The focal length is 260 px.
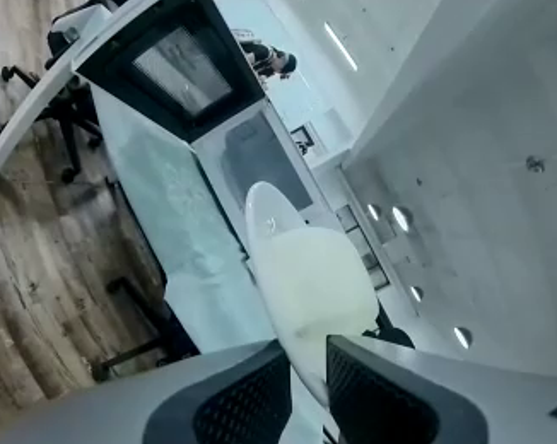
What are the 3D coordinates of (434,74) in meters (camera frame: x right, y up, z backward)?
(1.186, 1.144, -1.621)

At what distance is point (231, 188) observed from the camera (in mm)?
647

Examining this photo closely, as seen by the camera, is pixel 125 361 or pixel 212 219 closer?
pixel 212 219

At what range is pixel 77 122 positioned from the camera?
1113mm

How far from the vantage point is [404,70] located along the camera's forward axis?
1851 mm

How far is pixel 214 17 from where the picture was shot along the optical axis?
13.37 inches

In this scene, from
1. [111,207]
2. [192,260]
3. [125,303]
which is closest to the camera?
[192,260]

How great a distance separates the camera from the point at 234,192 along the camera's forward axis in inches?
25.44

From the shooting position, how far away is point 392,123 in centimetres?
299.0

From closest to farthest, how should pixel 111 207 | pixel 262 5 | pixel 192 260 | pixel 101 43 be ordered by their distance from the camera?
pixel 101 43
pixel 192 260
pixel 111 207
pixel 262 5

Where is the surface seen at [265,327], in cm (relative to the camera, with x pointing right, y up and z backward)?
(-3.0, -23.2, -55.1)

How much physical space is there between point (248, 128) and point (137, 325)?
1010 mm

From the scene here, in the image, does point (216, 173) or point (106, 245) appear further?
point (106, 245)

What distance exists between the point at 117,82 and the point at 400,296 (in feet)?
22.52

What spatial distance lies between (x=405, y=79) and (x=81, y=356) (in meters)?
2.75

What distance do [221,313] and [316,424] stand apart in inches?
14.55

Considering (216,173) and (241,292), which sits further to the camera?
(216,173)

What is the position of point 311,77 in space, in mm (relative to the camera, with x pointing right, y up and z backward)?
(639, 2919, -4782)

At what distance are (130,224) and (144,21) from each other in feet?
4.46

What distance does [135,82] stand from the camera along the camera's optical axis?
0.40 metres

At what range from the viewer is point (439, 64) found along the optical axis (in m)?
1.44

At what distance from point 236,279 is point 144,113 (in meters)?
0.39

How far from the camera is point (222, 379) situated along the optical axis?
72mm
